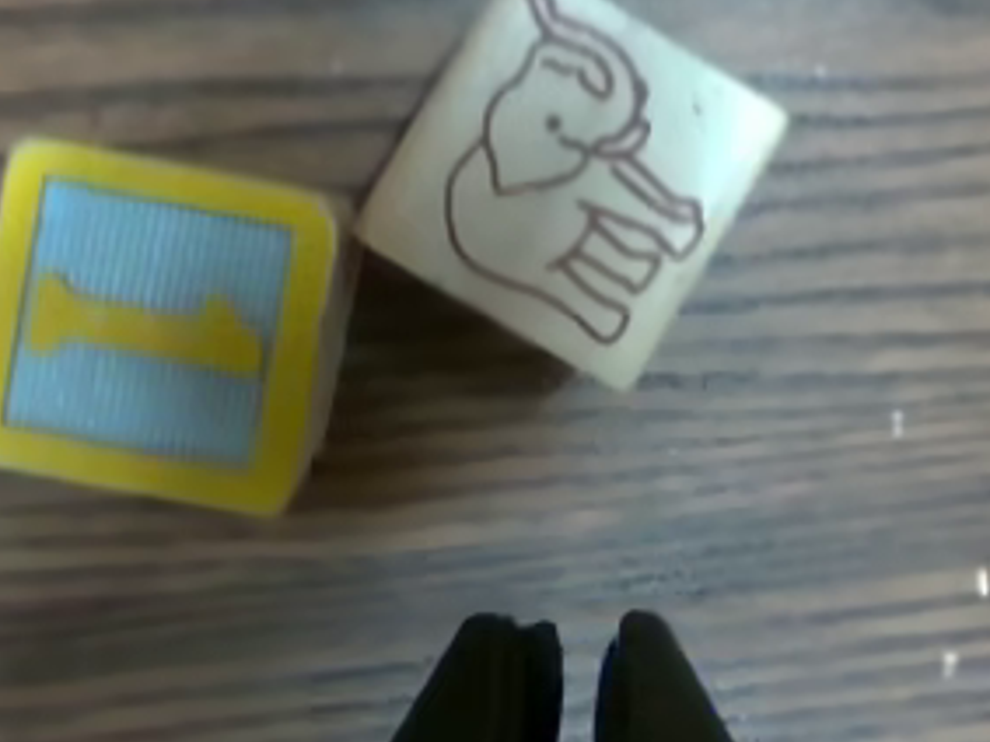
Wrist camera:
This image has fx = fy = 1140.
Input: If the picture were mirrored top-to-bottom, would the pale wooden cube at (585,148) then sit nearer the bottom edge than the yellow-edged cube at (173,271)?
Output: Yes.
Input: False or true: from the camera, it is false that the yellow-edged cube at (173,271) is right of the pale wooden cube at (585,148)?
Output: True.
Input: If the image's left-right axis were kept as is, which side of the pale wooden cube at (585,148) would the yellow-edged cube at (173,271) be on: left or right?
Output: Left.
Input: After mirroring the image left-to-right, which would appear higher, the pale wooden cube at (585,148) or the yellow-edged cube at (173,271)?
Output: The pale wooden cube.
